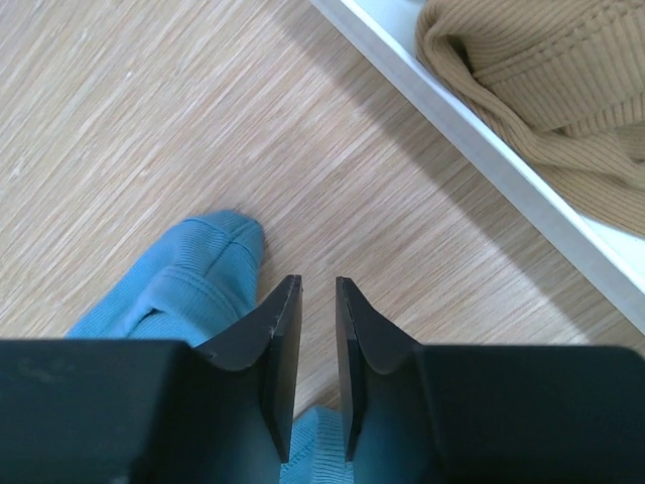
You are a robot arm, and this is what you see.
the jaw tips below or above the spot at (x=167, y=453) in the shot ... above
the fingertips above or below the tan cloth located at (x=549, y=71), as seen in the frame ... below
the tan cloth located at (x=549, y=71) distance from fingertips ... 9.9 cm
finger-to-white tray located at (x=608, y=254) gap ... 9.2 cm
